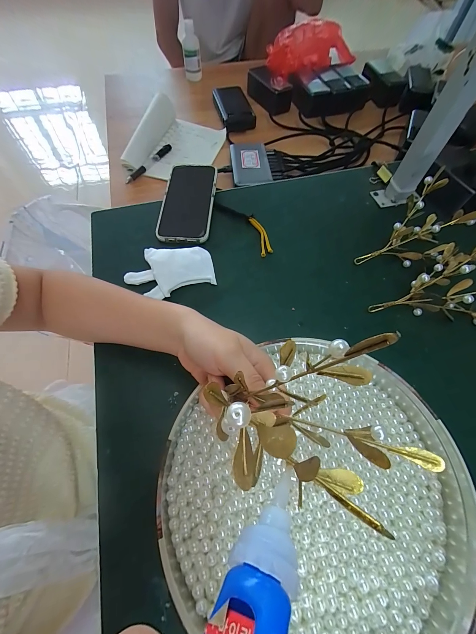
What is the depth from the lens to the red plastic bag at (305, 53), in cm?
69.7
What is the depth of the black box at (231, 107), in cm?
63.8
